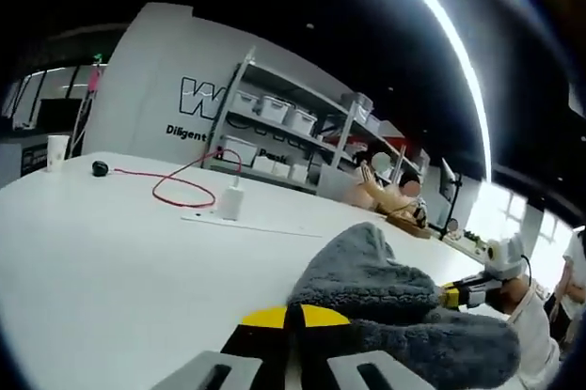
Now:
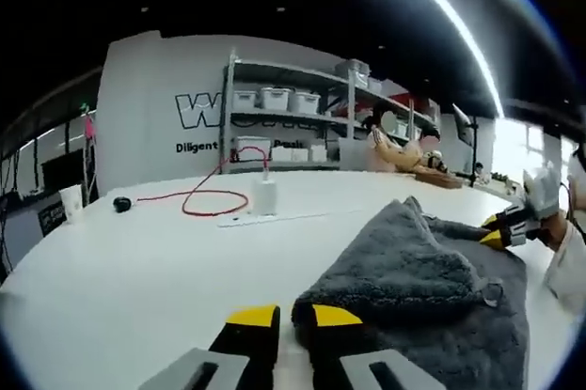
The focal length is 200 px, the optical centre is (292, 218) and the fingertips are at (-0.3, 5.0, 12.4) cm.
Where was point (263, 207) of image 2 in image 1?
[227, 210]
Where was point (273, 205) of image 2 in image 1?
[237, 211]
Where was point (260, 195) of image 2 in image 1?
[226, 199]
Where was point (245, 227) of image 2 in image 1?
[205, 225]
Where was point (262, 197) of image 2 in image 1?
[228, 201]
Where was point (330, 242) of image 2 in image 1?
[284, 259]
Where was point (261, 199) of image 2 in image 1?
[226, 203]
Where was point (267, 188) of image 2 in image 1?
[235, 194]
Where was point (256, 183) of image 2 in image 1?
[227, 186]
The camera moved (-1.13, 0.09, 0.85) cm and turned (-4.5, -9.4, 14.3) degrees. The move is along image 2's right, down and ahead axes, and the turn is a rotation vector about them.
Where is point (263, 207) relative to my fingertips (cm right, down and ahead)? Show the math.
Match in image 1: (227, 210)
Lens distortion: small
With the camera's turn undone = (227, 210) rotated by (4.5, 9.4, -14.3) degrees = (259, 207)
Parallax in x = 259 - 263 = -4 px, too small to triangulate
Estimated depth ~ 33.9 cm
Right of the camera = (x - centre x) * depth / focal length = (263 - 292) * 33.9 / 200 = -4.9 cm
Down from the camera = (y - centre y) * depth / focal length = (207 - 218) * 33.9 / 200 = -1.9 cm
From the fingertips = (right, down, depth) - fingertips = (-4.9, -1.9, 33.9) - (-0.3, 5.0, 12.4) = (-4.6, -6.9, 21.5) cm
Between the fingers? no
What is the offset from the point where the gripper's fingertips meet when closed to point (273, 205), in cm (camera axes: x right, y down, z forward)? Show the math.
Match in image 1: (237, 211)
Lens distortion: small
With the camera's turn undone = (237, 211) rotated by (4.5, 9.4, -14.3) degrees = (269, 205)
Parallax in x = 269 - 273 = -4 px, too small to triangulate
Estimated depth ~ 34.2 cm
Right of the camera = (x - centre x) * depth / focal length = (273 - 292) * 34.2 / 200 = -3.2 cm
Down from the camera = (y - centre y) * depth / focal length = (205 - 218) * 34.2 / 200 = -2.2 cm
From the fingertips = (right, down, depth) - fingertips = (-3.2, -2.2, 34.2) - (-0.3, 5.0, 12.4) = (-2.9, -7.2, 21.8) cm
Between the fingers? no
